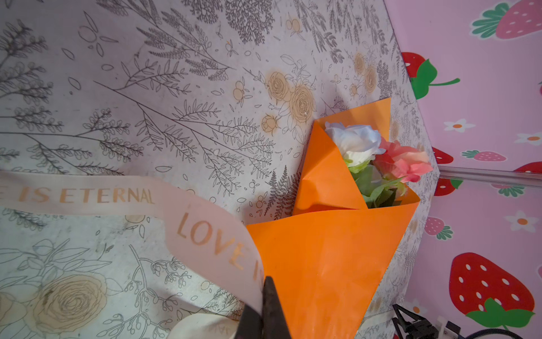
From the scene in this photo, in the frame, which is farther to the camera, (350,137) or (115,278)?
(350,137)

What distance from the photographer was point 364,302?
312mm

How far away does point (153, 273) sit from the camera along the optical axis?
15.9 centimetres

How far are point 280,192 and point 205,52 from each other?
15.4 cm

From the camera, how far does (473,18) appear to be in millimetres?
318

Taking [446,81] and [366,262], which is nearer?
[366,262]

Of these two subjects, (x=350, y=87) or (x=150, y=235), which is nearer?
(x=150, y=235)

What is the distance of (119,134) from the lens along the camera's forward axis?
133mm

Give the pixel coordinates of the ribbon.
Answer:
(205, 234)

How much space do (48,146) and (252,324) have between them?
5.89 inches

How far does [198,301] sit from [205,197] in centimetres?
9.8

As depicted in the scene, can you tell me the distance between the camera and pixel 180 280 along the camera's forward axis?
0.569 ft

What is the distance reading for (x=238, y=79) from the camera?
179 millimetres

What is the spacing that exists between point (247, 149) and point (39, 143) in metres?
0.143

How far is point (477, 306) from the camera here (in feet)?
1.865

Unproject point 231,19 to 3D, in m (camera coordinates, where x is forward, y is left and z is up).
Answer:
(0.167, 0.028, 0.131)

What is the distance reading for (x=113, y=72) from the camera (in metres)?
0.126

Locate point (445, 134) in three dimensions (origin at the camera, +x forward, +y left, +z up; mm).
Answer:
(571, -554, 123)
